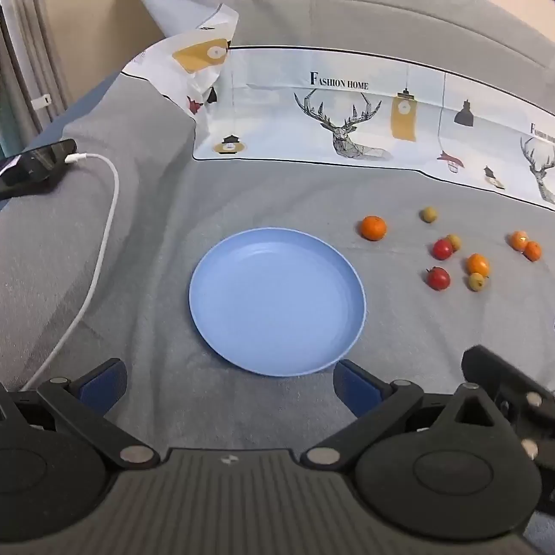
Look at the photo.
the blue plate est. width: 198 millimeters
d(the red tomato @ <436, 278>, the orange @ <372, 228>): 117 millimeters
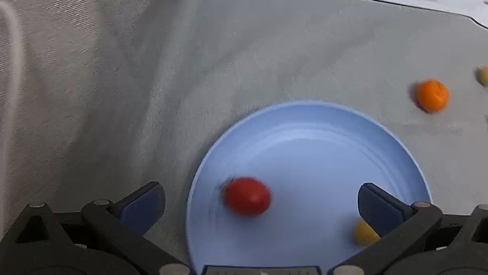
the red tomato @ <248, 196> est. width: 35 millimeters
d(the red tomato @ <248, 196>, the blue plate @ <312, 153>): 72 millimeters
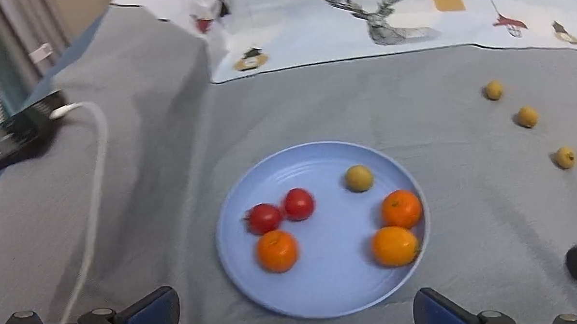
the red fruit @ <299, 204> est. width: 31 millimeters
d(the red fruit @ <299, 204>, the grey cloth @ <506, 213>): 214 millimeters
